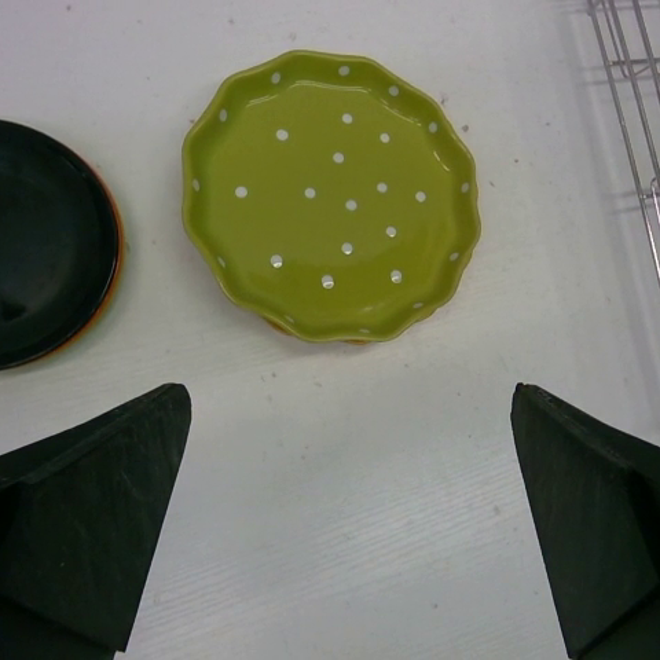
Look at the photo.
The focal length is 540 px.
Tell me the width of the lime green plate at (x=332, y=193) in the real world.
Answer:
18.9 cm
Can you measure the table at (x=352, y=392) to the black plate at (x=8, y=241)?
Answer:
22.8 cm
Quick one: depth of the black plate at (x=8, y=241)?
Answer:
31.3 cm
